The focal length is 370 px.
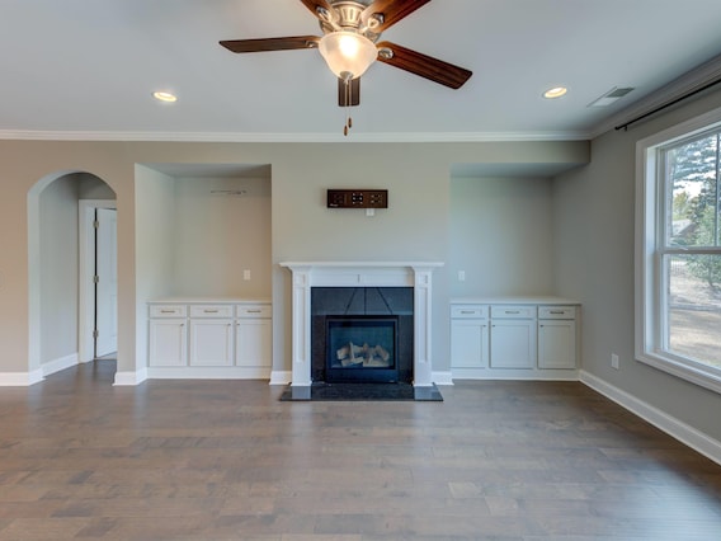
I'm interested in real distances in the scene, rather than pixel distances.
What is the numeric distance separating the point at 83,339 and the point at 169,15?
4369 millimetres

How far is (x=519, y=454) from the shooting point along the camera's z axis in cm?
251

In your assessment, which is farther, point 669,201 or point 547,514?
point 669,201

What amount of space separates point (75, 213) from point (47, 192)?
1.44 ft

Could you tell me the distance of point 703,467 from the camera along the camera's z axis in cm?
235

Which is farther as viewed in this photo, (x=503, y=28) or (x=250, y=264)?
(x=250, y=264)

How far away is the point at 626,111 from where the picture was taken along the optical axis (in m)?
3.17

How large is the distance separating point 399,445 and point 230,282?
9.55ft

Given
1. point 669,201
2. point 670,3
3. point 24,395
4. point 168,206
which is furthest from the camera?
point 168,206

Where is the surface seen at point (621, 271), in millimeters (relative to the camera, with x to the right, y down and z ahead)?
(2394, 7, 3337)

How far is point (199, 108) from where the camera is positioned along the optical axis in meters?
3.16

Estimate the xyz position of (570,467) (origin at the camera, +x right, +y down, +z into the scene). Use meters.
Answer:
(1.35, 1.27, 2.35)

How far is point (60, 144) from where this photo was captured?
3831 mm

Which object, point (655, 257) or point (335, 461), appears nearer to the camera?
point (335, 461)

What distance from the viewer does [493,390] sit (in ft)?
12.2

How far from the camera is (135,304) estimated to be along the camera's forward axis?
390cm

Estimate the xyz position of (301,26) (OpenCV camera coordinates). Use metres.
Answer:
(-0.33, -1.36, 2.04)

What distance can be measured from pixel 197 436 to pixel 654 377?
12.1 ft

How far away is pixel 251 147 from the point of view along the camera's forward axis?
389 centimetres

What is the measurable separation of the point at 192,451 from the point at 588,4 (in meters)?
3.60

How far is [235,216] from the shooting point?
4.53 m

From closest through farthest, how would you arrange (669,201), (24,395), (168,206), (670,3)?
(670,3), (669,201), (24,395), (168,206)

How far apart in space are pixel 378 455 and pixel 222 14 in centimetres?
282
